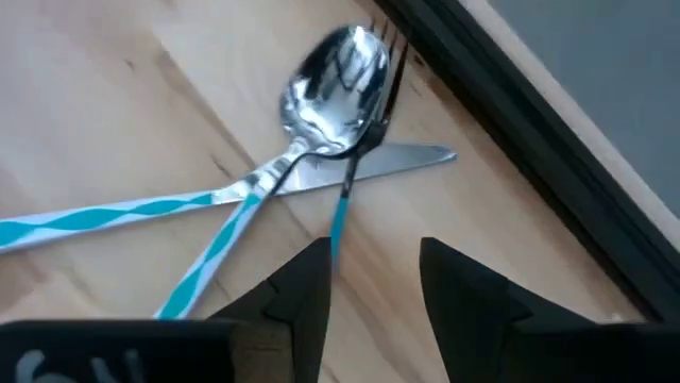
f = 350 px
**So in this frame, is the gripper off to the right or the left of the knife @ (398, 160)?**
Left

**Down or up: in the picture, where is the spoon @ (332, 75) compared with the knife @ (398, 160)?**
Up

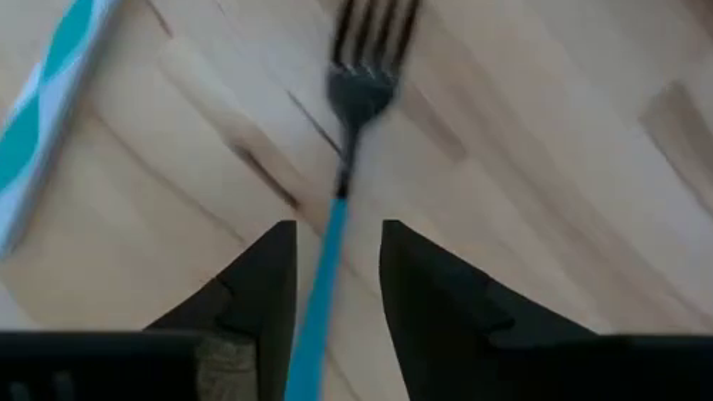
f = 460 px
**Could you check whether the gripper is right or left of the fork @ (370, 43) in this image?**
Left

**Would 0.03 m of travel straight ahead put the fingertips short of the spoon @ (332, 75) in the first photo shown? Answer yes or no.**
Yes

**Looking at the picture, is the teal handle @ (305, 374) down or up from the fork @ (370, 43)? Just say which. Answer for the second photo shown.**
Down

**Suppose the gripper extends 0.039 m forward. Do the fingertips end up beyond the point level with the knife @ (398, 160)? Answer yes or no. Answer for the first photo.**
No

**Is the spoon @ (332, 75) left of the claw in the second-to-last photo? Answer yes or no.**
Yes

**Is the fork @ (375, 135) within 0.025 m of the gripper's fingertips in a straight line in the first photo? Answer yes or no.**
No

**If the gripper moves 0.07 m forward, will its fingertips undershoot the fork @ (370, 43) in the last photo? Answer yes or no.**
No

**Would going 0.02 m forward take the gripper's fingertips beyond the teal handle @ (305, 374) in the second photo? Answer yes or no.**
Yes

